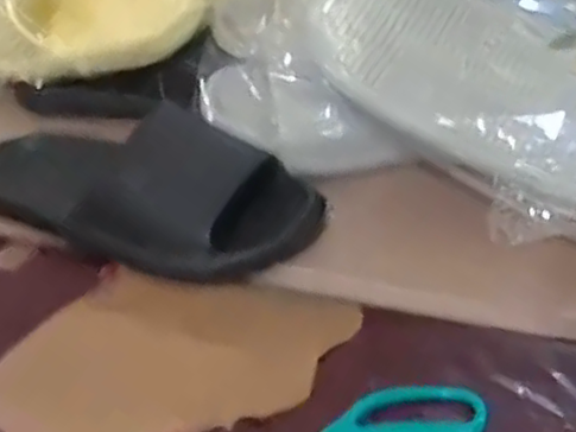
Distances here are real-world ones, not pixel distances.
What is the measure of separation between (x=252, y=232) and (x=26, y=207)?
15.2 centimetres

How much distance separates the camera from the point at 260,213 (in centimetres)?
58.0

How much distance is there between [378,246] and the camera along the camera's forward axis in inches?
21.91

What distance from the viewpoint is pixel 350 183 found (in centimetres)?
57.7

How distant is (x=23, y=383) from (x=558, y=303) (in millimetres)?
312

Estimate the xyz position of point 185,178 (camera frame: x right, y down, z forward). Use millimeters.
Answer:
(-66, -26, 558)

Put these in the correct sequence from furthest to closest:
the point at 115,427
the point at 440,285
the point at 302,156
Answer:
the point at 302,156
the point at 440,285
the point at 115,427

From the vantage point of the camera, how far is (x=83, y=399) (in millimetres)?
475

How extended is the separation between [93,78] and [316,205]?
23.5 cm

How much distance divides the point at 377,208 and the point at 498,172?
0.332 ft

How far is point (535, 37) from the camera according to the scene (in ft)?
1.663

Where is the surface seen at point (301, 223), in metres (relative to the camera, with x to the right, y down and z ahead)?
(0.011, 0.005, 0.574)

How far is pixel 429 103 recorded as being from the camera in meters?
0.500

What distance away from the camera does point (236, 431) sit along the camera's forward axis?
446 millimetres

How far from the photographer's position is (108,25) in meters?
0.650

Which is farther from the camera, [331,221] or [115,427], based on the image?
[331,221]

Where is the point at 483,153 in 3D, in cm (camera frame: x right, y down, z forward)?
(12.4, -3.9, 49.3)

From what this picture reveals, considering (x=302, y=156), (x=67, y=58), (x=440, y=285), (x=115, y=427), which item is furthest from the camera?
(x=67, y=58)

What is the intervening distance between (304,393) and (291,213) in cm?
15.7

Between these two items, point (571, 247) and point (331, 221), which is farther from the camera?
point (331, 221)

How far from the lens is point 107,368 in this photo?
0.494 m

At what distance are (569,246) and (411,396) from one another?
139 mm

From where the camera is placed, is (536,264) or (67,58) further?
(67,58)
